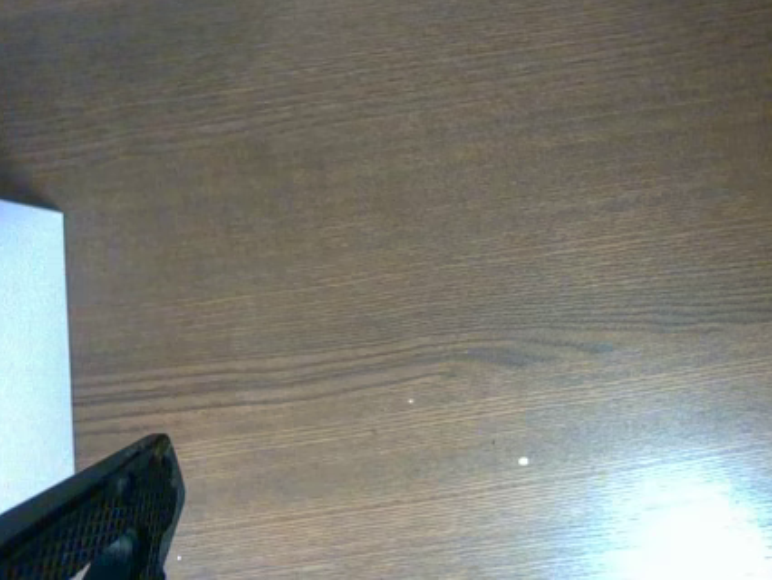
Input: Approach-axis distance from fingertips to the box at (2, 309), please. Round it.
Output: 19 centimetres in the pointing direction.
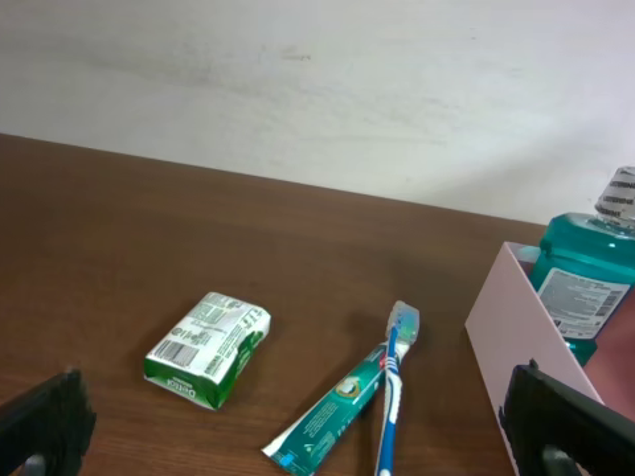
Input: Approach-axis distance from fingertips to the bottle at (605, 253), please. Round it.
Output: 20 centimetres in the pointing direction.
